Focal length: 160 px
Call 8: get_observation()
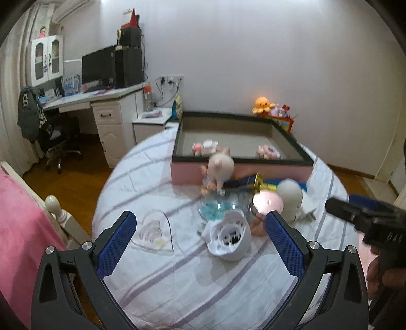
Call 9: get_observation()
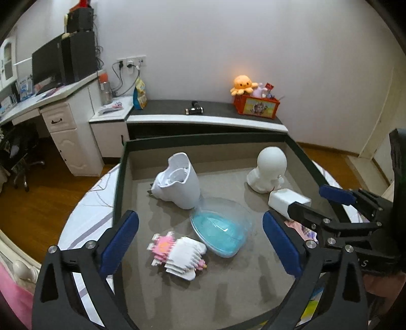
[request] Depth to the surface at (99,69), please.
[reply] 88.2 cm
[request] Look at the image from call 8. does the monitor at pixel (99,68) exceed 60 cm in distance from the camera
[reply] yes
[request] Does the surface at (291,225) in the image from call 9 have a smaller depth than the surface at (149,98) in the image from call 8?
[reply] yes
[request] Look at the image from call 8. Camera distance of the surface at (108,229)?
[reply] 7.8 cm
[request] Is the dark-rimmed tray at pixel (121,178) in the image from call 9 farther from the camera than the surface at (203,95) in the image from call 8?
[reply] no
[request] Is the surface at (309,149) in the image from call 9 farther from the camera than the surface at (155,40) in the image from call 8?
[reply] yes
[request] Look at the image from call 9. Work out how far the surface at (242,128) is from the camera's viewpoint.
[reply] 100.1 cm
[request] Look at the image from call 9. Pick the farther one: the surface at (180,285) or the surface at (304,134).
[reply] the surface at (304,134)
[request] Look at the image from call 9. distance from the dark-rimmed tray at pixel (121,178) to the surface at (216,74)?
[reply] 117.9 cm
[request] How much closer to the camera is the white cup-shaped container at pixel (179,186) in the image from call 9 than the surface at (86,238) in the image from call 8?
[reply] 37.2 cm
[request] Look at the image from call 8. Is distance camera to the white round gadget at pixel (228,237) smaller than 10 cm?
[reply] no
